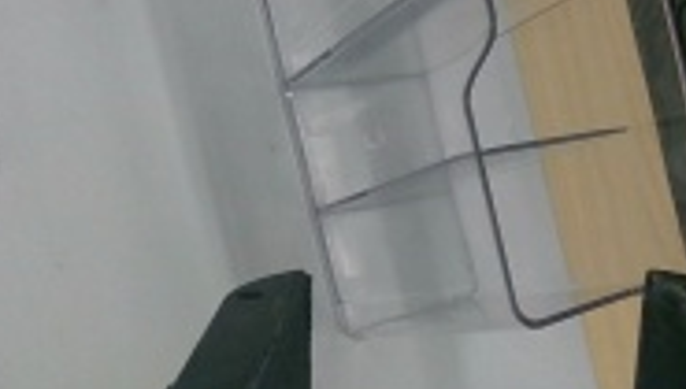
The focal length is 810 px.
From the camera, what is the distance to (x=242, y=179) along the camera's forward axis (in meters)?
0.249

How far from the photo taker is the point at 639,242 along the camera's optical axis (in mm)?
215

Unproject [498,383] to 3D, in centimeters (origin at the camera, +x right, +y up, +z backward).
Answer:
(5.5, -6.7, -27.8)

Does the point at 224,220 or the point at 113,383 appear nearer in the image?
the point at 113,383

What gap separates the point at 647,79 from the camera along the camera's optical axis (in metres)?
0.212

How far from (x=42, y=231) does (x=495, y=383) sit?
156mm

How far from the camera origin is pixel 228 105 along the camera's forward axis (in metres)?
0.251

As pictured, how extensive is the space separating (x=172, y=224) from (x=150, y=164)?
0.018 m

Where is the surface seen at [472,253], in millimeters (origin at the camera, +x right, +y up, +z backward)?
(31, -14, -192)

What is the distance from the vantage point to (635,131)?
0.707 feet

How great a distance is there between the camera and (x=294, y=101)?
262mm

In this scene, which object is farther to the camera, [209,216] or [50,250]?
[209,216]

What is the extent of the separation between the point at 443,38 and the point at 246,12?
8.8 cm

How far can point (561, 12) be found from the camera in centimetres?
22.7

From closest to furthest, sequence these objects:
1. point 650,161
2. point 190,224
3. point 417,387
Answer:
point 650,161, point 190,224, point 417,387

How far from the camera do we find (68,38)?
9.16 inches

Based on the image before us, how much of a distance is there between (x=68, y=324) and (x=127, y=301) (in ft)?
0.054
